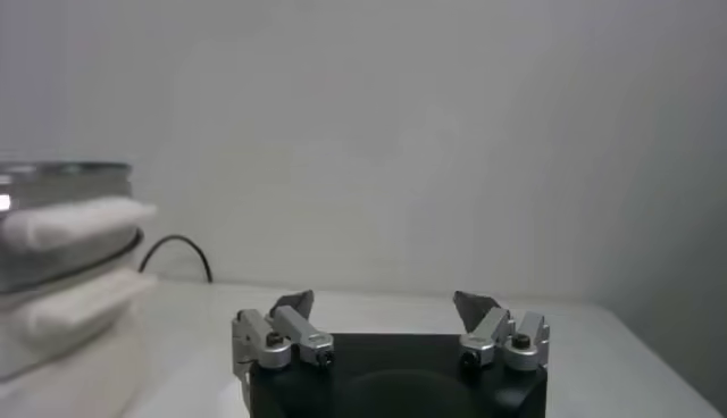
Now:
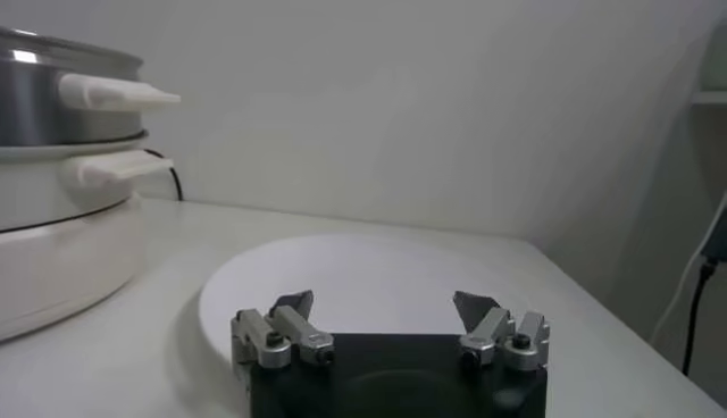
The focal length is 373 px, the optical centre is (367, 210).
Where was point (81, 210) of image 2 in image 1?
[42, 358]
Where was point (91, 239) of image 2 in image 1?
[62, 384]
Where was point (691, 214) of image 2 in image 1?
out of view
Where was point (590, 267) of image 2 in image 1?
[696, 330]
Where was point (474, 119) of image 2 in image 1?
[518, 166]
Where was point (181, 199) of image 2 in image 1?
[209, 280]
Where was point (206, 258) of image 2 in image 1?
[217, 364]
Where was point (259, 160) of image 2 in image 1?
[283, 233]
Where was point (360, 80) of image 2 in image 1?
[382, 137]
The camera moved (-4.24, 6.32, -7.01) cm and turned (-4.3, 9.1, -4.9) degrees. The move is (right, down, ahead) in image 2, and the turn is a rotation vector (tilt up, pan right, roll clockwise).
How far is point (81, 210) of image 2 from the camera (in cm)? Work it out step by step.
In image 1: (42, 358)
Lens distortion: small
With the camera's turn undone = (42, 358) rotated by (4.3, -9.1, 4.9) degrees = (-82, 314)
Parallax in x = -82 - 81 = -163 px
Pixels from centre = -82 - 367 = -449 px
Depth = (focal length * move right - pixels from centre * move ahead) / parallax = (373 * (-4.24) - (-449) * (-7.01)) / (-163) = (-1581.52 - 3147.49) / (-163) = -4729.01 / (-163) = 29.0 cm
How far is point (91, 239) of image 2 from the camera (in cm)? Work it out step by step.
In image 1: (62, 384)
Lens distortion: small
With the camera's turn undone = (62, 384) rotated by (4.3, -9.1, 4.9) degrees = (-55, 344)
Parallax in x = -55 - 91 = -146 px
Pixels from centre = -55 - 367 = -422 px
Depth = (focal length * move right - pixels from centre * move ahead) / parallax = (373 * (-4.24) - (-422) * (-7.01)) / (-146) = (-1581.52 - 2958.22) / (-146) = -4539.74 / (-146) = 31.1 cm
